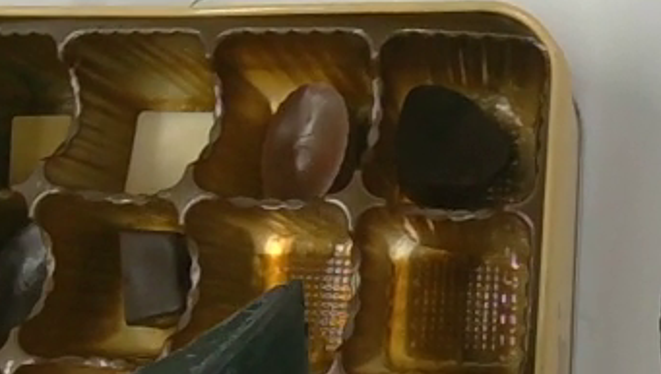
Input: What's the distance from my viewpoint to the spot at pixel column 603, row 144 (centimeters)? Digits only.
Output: 23.2
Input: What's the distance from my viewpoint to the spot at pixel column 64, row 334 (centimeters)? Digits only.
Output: 23.1
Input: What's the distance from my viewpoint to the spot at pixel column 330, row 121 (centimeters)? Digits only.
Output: 23.2
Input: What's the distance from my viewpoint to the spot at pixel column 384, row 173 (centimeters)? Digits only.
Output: 21.2
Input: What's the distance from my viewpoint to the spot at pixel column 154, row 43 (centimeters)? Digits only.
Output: 23.1
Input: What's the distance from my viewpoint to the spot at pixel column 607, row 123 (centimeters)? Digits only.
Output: 23.3
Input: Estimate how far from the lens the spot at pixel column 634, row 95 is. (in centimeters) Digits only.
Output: 23.1
